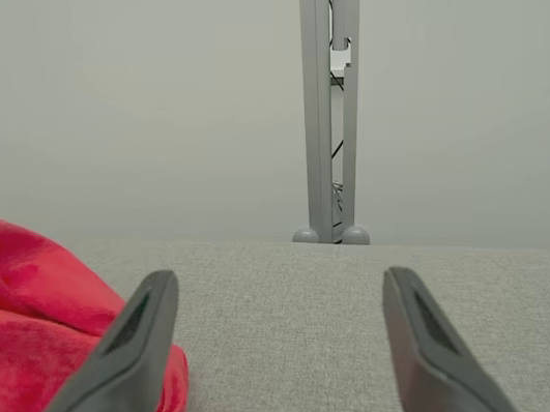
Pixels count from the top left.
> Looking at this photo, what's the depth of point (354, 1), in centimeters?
I'd say 63.1 cm.
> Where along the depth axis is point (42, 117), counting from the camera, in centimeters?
I'd estimate 74.4 cm.
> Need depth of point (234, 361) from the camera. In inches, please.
Roughly 11.6 in.
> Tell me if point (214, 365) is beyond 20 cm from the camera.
Yes.
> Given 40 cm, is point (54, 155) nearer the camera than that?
No.
